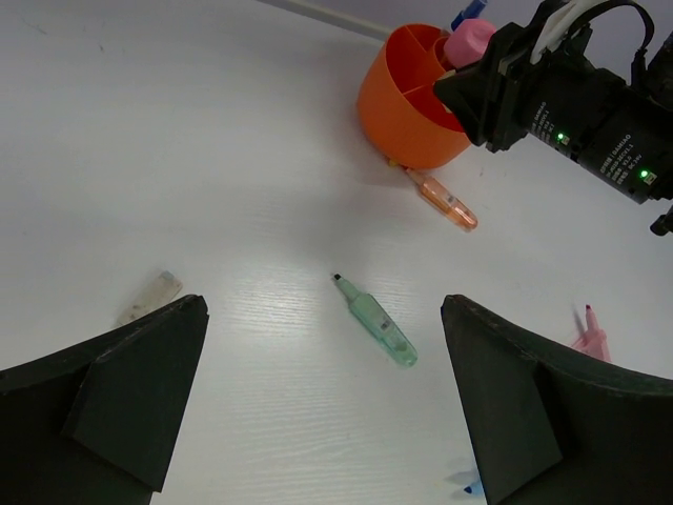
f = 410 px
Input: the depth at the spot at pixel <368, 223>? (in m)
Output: 0.450 m, roughly.
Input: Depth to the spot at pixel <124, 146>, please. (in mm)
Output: It's 373 mm away.
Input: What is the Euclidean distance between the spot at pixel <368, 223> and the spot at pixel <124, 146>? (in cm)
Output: Roughly 24.9 cm in a straight line.
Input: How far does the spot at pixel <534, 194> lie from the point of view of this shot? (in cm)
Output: Roughly 57.9 cm.
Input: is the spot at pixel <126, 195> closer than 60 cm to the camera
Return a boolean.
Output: True
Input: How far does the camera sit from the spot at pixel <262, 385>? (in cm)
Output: 34.9 cm, roughly.
